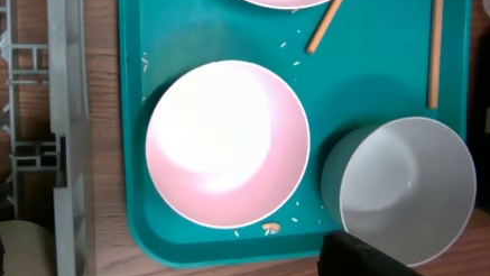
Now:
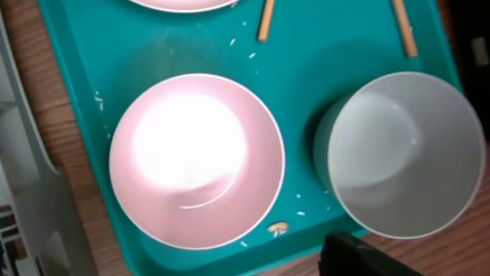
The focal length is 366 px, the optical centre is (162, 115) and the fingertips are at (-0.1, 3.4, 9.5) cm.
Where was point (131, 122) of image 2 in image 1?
[178, 91]
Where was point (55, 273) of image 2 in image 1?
[76, 211]
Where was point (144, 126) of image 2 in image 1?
[187, 98]
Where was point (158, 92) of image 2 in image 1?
[212, 70]
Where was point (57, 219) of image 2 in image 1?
[84, 162]
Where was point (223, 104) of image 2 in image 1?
[266, 101]
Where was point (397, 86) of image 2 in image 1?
[418, 130]
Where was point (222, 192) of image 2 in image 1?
[235, 181]
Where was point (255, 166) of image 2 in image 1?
[274, 166]
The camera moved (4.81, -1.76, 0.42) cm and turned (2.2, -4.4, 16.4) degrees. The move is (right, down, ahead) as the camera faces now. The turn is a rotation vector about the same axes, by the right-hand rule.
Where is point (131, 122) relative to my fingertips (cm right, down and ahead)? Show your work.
In image 1: (178, 91)
Lens distortion: small
Without the rotation = (178, 91) rotated by (-2.2, 4.4, -16.4) degrees = (200, 97)
Parallax in x = 200 - 131 = 69 px
Pixels from centre = 200 - 162 = 38 px
Depth = (focal length * move right - pixels from centre * move ahead) / parallax = (366 * 4.81 - 38 * 0.42) / 69 = (1760.46 - 15.96) / 69 = 1744.5 / 69 = 25.3 cm
Right of the camera = (x - centre x) * depth / focal length = (131 - 162) * 25.3 / 366 = -2.1 cm
Down from the camera = (y - centre y) * depth / focal length = (122 - 115) * 25.3 / 366 = 0.5 cm
Offset = (right, down, depth) - fingertips = (-2.1, 0.5, 25.3) - (-0.1, 3.4, 9.5) = (-2.0, -2.9, 15.8) cm
Between the fingers? no
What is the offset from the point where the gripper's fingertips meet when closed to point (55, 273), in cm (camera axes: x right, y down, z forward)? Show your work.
In image 1: (76, 211)
Lens distortion: small
Without the rotation = (76, 211) rotated by (-2.2, 4.4, -16.4) degrees = (136, 241)
Parallax in x = 136 - 55 = 81 px
Pixels from centre = 136 - 162 = -26 px
Depth = (focal length * move right - pixels from centre * move ahead) / parallax = (366 * 4.81 - (-26) * 0.42) / 81 = (1760.46 - (-10.92)) / 81 = 1771.38 / 81 = 21.9 cm
Right of the camera = (x - centre x) * depth / focal length = (55 - 162) * 21.9 / 366 = -6.4 cm
Down from the camera = (y - centre y) * depth / focal length = (273 - 115) * 21.9 / 366 = 9.5 cm
Offset = (right, down, depth) - fingertips = (-6.4, 9.5, 21.9) - (-0.1, 3.4, 9.5) = (-6.3, 6.1, 12.4) cm
Between the fingers? no
